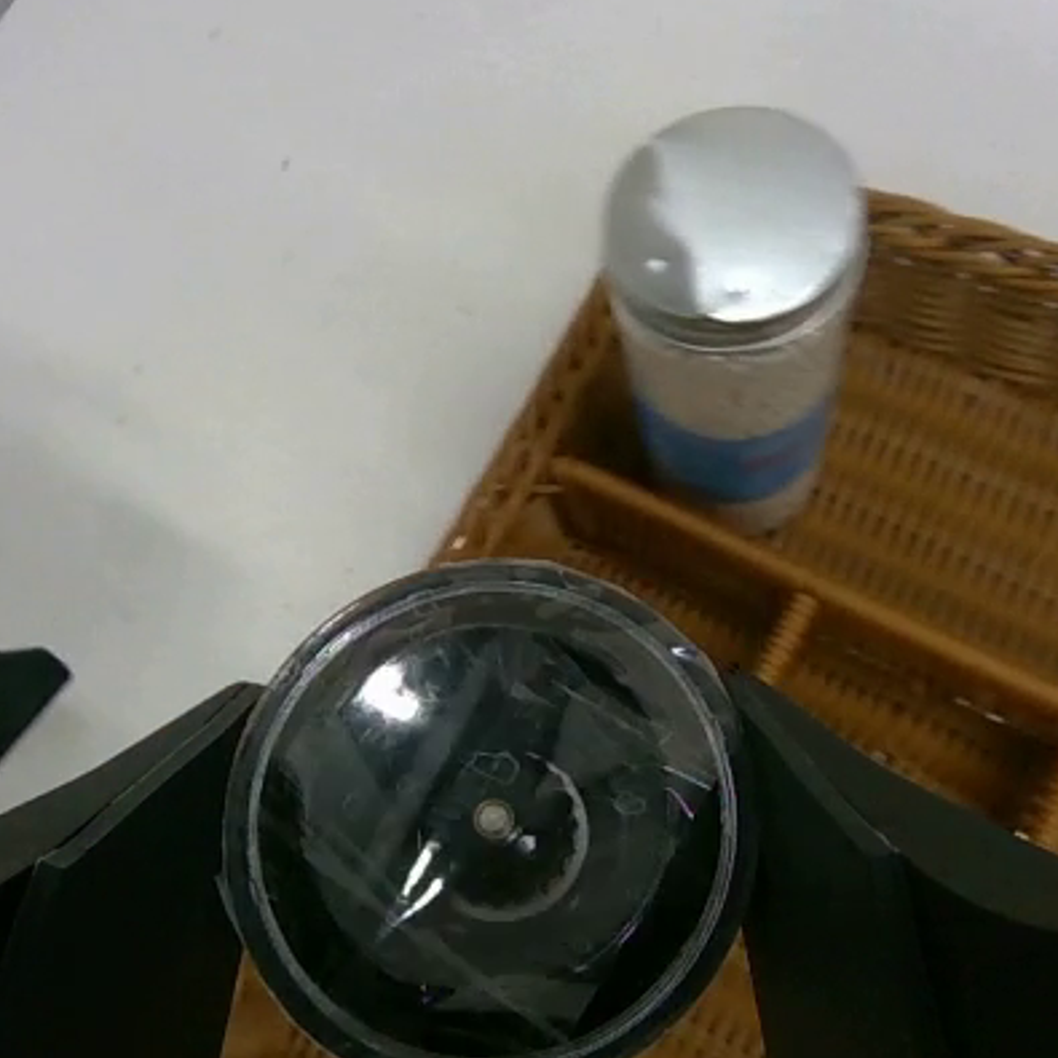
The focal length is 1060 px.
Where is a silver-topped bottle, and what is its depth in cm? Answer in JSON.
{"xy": [735, 210], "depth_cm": 23.5}
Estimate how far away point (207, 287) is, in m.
0.455
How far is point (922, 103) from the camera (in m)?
0.413
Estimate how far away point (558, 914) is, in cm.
11.9
